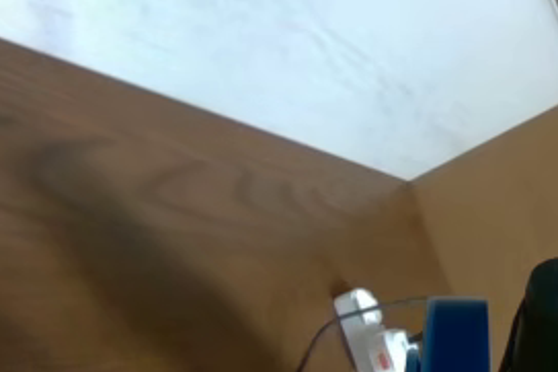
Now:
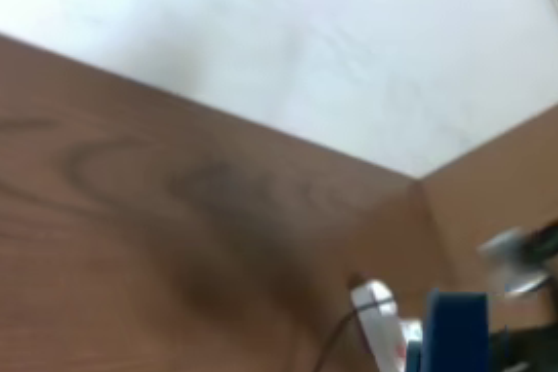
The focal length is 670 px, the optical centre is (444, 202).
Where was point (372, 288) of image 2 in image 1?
[356, 296]
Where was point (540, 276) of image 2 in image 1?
moved
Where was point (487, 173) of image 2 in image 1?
[479, 177]
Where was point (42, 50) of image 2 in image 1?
[3, 42]
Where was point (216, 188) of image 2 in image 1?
[192, 190]
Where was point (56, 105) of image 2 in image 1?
[17, 102]
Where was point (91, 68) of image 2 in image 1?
[58, 62]
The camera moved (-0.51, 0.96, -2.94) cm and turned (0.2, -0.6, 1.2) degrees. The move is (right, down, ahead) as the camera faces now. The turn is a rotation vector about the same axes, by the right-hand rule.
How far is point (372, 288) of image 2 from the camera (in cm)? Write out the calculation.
In image 1: (356, 296)
Lens distortion: small
Corrected for the turn = (356, 296) rotated by (-0.2, 0.6, -1.2) degrees = (365, 300)
Shift in y = 300 − 288 = 12 px
Pixels from centre = 300 − 202 = 98 px
Depth = (focal length × move down − pixels from centre × move ahead) / shift = (670 × 0.96 − 98 × (-2.94)) / 12 = (643.2 − (-288.12)) / 12 = 931.32 / 12 = 77.6 cm
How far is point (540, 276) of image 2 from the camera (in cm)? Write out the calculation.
In image 1: it moved, so can't triangulate
Depth ≈ 42.1 cm
